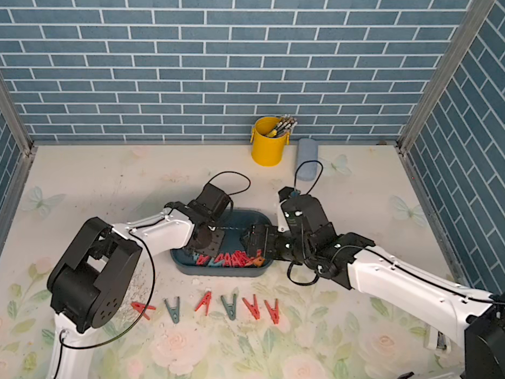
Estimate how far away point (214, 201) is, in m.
0.803
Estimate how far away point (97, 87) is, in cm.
111.1
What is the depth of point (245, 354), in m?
0.843
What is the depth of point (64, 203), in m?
1.090
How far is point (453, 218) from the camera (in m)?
1.056
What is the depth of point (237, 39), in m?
0.998
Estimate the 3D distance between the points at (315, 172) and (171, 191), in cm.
41.7
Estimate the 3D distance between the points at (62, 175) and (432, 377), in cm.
98.4
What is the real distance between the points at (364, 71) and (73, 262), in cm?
90.8
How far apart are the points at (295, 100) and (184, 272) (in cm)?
58.1
